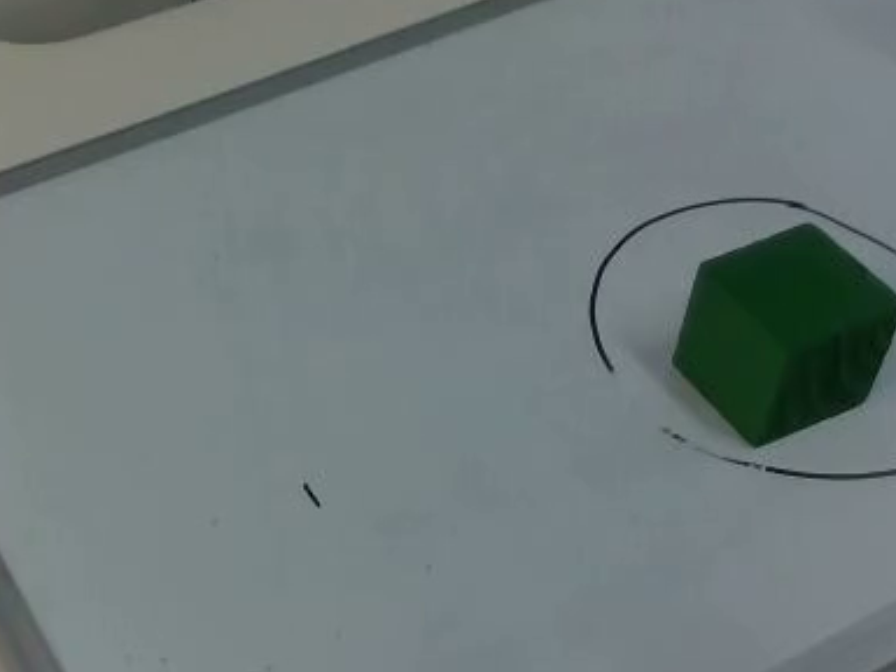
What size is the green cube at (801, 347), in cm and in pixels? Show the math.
Physical size ≈ 7.6 cm
Opposite edges: (714, 260), (859, 405)
Apparent size = √((859 - 714)² + (405 - 260)²) = 205 px
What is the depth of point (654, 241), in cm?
58.8
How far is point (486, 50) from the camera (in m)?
0.685
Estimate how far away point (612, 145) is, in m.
0.631
